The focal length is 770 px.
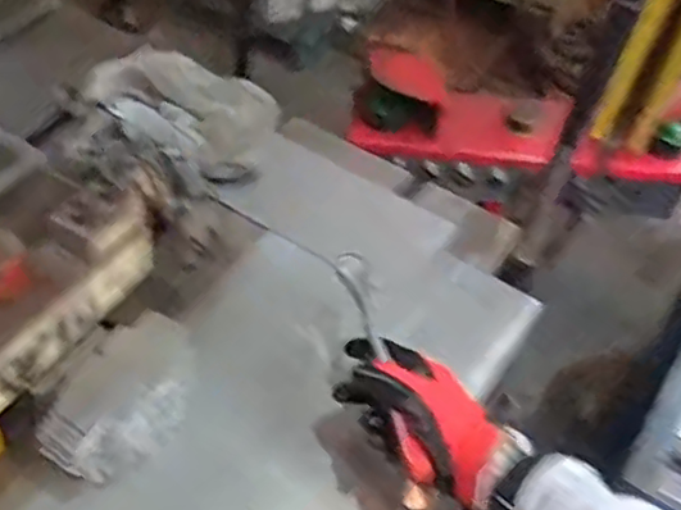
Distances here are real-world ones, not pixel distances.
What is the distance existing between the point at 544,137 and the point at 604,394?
3.096ft

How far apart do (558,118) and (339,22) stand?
1.645 meters

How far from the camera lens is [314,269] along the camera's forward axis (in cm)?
78.1

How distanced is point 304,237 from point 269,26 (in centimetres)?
198.2

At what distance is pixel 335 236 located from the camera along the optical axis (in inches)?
31.86

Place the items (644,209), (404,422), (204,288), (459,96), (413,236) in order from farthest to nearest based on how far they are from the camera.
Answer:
1. (644,209)
2. (459,96)
3. (413,236)
4. (204,288)
5. (404,422)

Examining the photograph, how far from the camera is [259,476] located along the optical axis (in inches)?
24.87

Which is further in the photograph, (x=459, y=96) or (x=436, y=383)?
(x=459, y=96)

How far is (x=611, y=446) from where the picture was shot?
202.1 cm

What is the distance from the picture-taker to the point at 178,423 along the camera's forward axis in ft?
2.103

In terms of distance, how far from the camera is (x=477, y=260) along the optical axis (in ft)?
2.713

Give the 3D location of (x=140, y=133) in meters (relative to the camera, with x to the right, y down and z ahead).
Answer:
(-0.219, -0.132, 0.820)

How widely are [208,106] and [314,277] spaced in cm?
23.4

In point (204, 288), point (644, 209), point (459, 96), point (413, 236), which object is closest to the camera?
point (204, 288)

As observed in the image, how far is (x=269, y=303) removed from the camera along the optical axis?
28.80 inches

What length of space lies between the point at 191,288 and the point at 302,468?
207 mm

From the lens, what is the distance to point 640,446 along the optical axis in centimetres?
150.2

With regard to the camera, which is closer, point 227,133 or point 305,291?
point 305,291

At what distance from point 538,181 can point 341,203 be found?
0.629m

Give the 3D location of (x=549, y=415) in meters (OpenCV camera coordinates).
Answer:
(0.504, 0.394, 1.991)

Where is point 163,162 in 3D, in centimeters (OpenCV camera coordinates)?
(-18.9, -9.9, 80.1)

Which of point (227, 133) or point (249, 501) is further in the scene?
point (227, 133)

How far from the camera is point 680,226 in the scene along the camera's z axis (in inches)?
59.12
